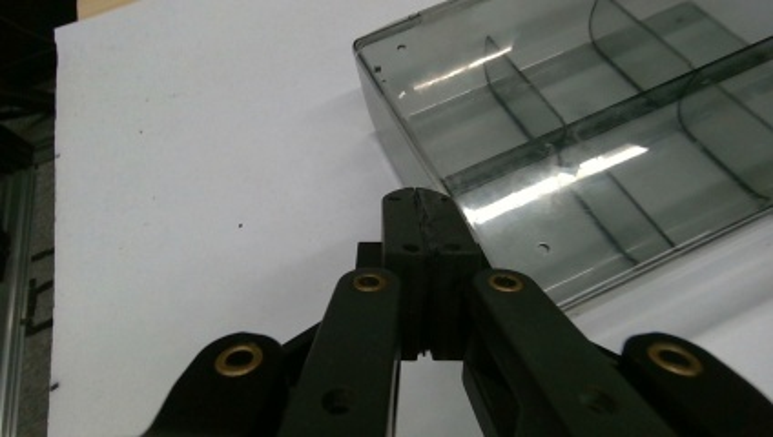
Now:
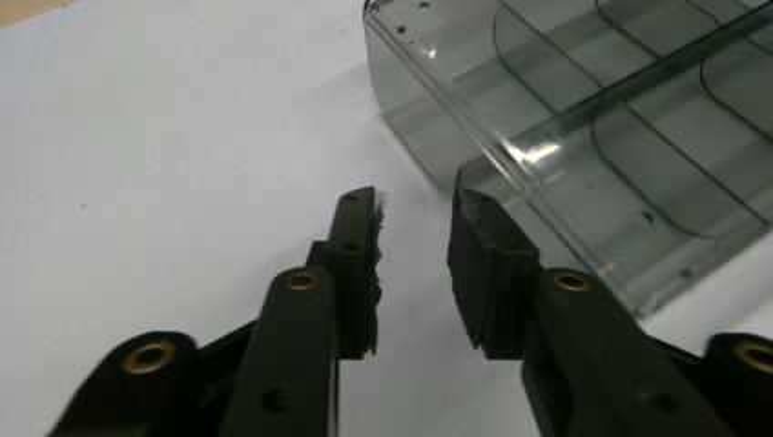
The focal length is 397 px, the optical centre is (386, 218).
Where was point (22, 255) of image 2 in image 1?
[350, 86]
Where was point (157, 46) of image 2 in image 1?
out of view
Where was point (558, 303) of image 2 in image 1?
on the gripper
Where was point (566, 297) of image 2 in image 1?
on the gripper
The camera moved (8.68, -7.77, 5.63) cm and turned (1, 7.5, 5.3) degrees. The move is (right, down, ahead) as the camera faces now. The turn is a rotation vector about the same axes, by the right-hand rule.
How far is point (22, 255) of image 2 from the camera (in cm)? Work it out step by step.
Match in image 1: (350, 86)
Lens distortion: small
Without the rotation = (350, 86) rotated by (-1, -7.5, -5.3) degrees = (285, 97)
Shift in x = 285 − 22 = 263 px
Pixels from centre = 285 − 386 = -101 px
Depth = (focal length × move right − pixels from centre × move ahead) / shift = (397 × 8.68 − (-101) × 5.63) / 263 = (3445.96 − (-568.63)) / 263 = 4014.59 / 263 = 15.3 cm
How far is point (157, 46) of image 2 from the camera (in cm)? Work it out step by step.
Match in image 1: out of view, so can't triangulate
Estimated depth ≈ 20.1 cm
